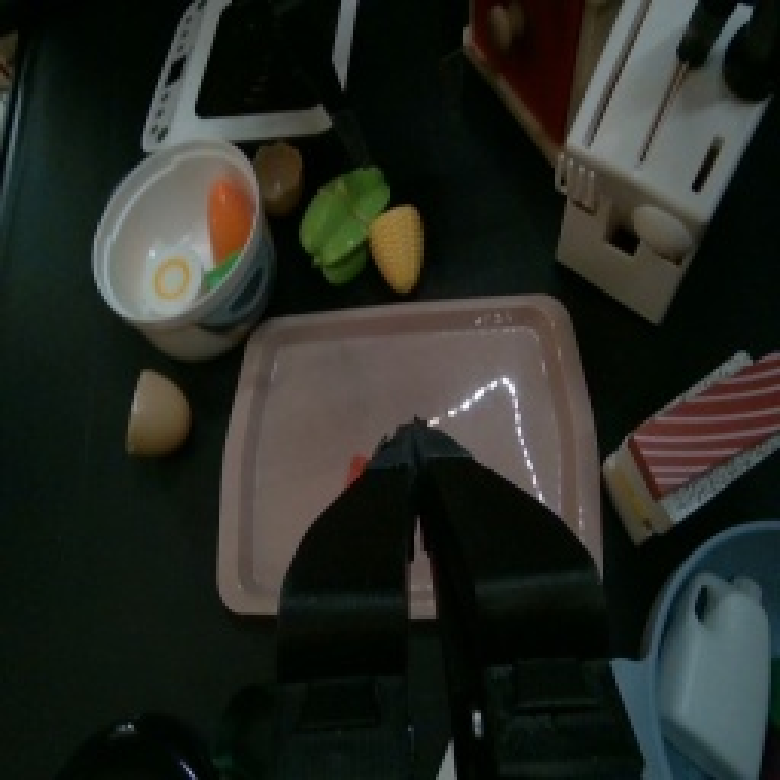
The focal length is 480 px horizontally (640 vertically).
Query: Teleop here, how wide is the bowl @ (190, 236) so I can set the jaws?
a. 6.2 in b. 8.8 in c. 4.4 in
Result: c. 4.4 in
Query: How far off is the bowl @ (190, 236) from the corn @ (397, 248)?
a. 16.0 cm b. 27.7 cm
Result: a. 16.0 cm
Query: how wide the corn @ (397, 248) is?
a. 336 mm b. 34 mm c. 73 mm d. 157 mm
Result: b. 34 mm
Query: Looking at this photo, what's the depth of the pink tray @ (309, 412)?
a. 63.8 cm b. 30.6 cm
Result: b. 30.6 cm
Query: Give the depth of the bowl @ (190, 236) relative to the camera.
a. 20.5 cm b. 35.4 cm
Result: b. 35.4 cm
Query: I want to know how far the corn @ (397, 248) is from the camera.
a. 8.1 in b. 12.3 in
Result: b. 12.3 in
